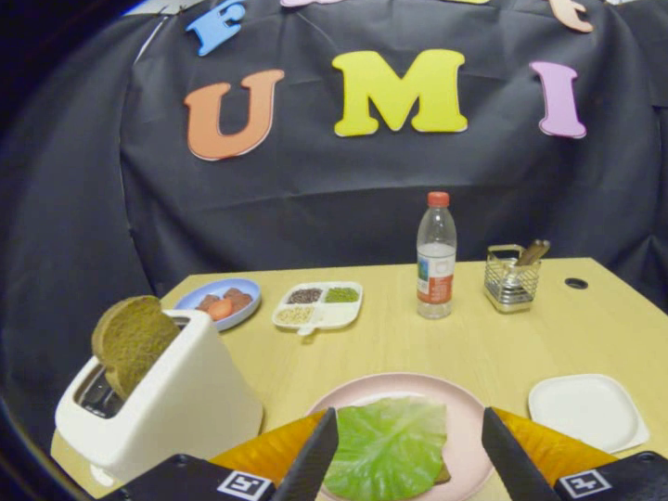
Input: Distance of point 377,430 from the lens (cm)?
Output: About 24.5 centimeters.
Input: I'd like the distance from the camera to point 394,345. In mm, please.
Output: About 426 millimeters.
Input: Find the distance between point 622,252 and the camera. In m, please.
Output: About 0.664 meters.
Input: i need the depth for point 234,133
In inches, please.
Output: About 30.8 inches.
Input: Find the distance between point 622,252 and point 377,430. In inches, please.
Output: About 41.1 inches.
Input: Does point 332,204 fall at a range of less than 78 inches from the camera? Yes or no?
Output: Yes.
